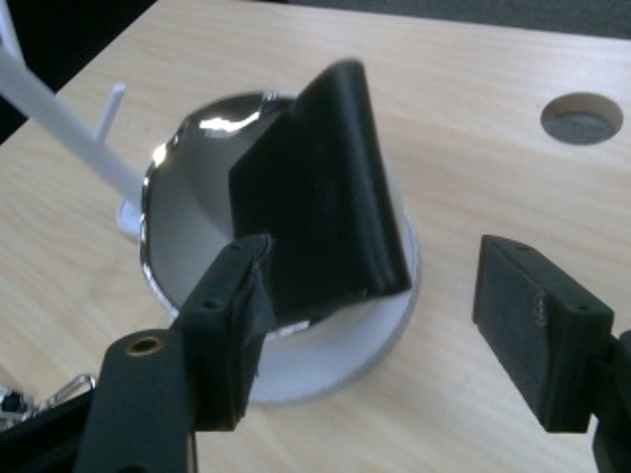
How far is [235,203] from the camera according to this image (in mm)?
245

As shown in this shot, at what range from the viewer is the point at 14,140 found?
1.649 ft

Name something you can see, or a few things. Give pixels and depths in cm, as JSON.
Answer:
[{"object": "black wallet", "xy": [320, 186], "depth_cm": 17.8}]

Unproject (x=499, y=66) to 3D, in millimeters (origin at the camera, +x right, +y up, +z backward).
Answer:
(149, 138, -338)

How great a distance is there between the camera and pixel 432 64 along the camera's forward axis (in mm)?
363

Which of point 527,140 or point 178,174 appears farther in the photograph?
point 527,140

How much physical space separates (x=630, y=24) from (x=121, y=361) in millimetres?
1535

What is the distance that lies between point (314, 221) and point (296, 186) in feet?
0.068

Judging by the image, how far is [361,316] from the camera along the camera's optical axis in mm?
249

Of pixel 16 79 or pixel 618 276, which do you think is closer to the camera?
pixel 618 276

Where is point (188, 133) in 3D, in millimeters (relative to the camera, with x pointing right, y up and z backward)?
(-64, 52, -219)

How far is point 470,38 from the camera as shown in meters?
0.366

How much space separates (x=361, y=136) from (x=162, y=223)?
0.413ft

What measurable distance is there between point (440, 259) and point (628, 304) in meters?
0.102

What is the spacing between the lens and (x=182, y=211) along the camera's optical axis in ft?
0.807

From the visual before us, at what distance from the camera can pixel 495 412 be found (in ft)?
0.701

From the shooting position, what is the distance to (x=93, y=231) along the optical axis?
1.241ft

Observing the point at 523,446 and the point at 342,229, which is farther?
the point at 523,446
